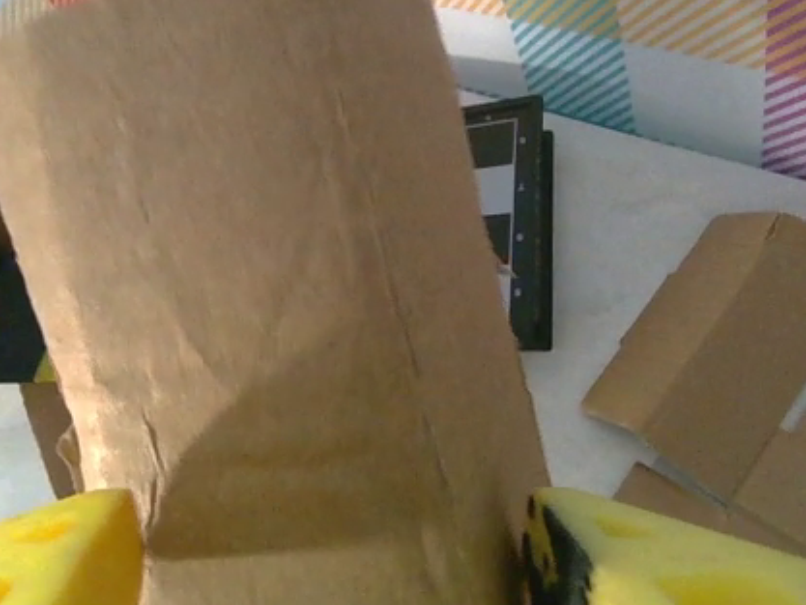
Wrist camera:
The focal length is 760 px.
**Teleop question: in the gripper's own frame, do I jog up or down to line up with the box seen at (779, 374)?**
down

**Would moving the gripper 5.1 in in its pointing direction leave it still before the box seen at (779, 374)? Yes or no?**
Yes.

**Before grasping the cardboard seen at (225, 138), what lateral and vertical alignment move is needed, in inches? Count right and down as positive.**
-0.5, -1.8

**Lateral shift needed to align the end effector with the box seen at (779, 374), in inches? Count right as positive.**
9.6

